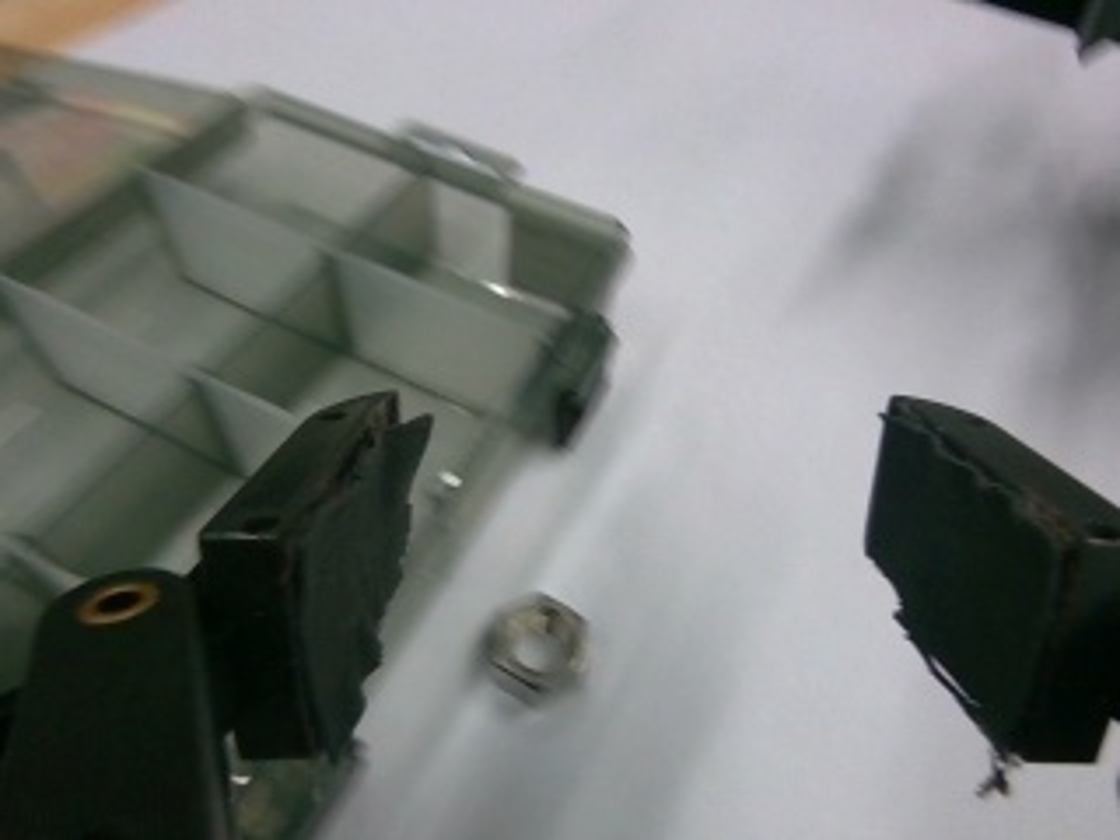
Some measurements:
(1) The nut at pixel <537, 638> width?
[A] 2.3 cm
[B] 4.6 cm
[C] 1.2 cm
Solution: A
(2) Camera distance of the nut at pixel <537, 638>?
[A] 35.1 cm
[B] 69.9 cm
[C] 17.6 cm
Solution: C
